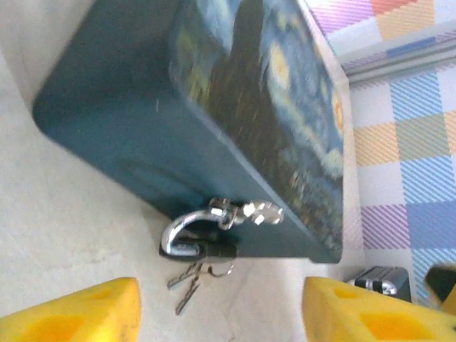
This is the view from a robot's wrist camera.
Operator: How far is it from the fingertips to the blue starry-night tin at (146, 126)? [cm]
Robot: 5.7 centimeters
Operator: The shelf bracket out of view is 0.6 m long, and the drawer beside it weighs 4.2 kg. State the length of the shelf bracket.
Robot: The shelf bracket is 0.6 m long.
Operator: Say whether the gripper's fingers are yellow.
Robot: Yes, they're yellow.
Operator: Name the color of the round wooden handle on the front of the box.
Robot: The box has no round wooden handle on its front; it has a shiny metal clasp.
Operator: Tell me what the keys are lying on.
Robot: The pale surface
